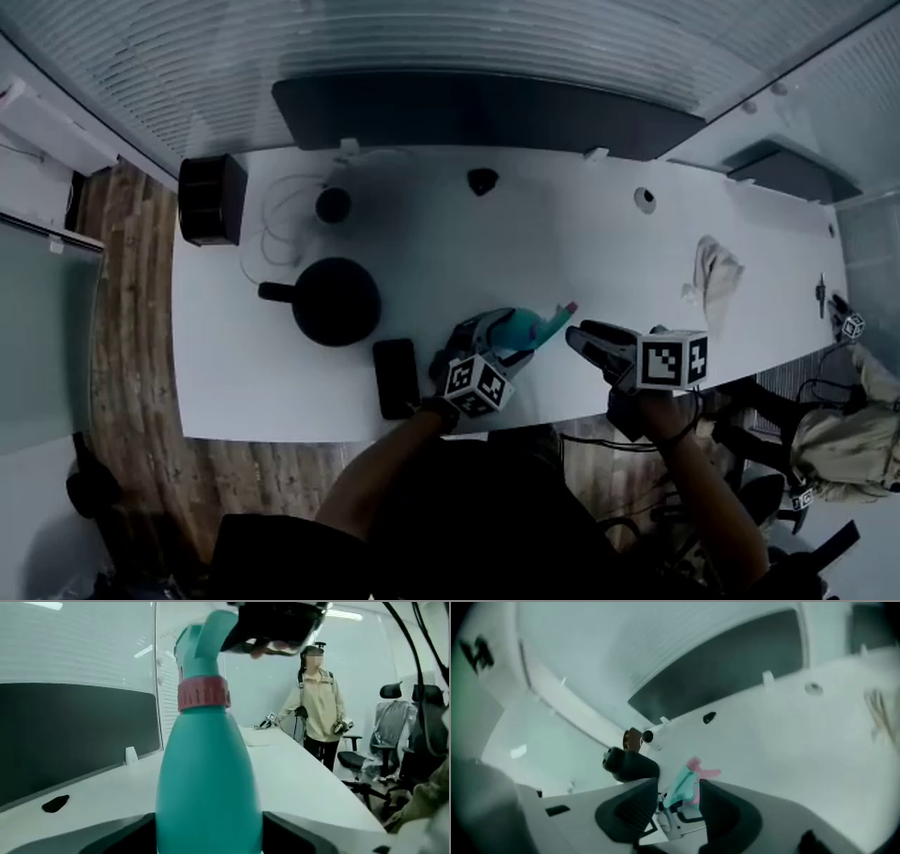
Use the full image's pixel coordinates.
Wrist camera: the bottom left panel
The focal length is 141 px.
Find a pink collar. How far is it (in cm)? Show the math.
Position in the image: (203, 692)
Opposite edges: (178, 696), (228, 690)
Size in pixels = √((228 − 178)² + (696 − 690)²) = 50 px
Real size ≈ 2.6 cm
Distance = focal length × real size ÷ size in pixels = 141 × 2.6 ÷ 50 = 7.3 cm
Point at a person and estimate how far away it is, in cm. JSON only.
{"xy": [319, 704], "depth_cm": 106.7}
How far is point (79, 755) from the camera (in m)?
0.283
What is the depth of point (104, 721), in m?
0.351
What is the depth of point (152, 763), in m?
0.440
